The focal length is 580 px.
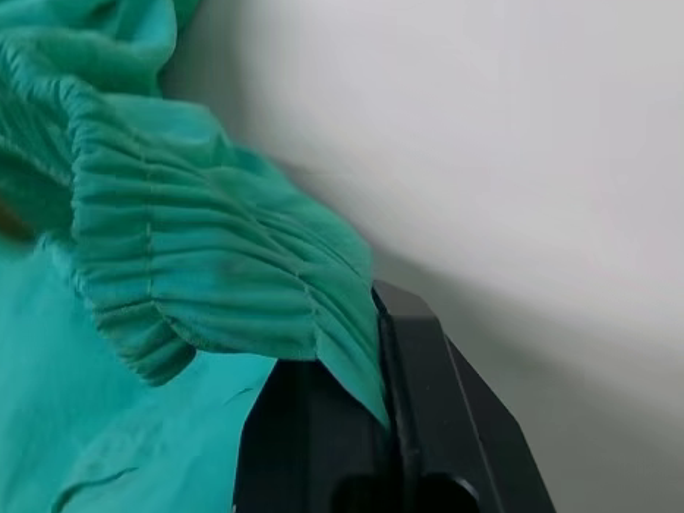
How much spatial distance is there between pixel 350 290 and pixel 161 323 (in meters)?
0.02

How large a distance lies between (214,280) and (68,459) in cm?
13.1

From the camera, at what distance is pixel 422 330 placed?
0.229 feet

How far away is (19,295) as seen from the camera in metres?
0.21

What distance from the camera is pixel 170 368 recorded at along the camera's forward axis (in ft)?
0.24

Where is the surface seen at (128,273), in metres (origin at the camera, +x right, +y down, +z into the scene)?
(-0.027, 0.002, 0.071)

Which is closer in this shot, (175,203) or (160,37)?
(175,203)

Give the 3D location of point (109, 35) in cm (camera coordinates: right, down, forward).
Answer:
(-9.1, -8.7, 21.8)

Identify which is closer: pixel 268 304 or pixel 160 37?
pixel 268 304

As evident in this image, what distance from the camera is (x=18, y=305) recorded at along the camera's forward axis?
0.21 metres

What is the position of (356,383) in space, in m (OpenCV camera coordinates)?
(0.001, 0.014, 0.063)

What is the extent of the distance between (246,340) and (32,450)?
0.15 m

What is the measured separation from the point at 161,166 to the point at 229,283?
0.02 metres

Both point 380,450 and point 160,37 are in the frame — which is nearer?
point 380,450

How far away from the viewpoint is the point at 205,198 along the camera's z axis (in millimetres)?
77

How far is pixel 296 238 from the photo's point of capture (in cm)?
7.9

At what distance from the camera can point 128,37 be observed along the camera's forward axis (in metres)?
0.22

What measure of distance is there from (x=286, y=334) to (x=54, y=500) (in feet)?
0.45

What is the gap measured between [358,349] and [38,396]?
0.509ft

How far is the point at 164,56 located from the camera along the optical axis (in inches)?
8.12

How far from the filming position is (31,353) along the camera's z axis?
0.626ft
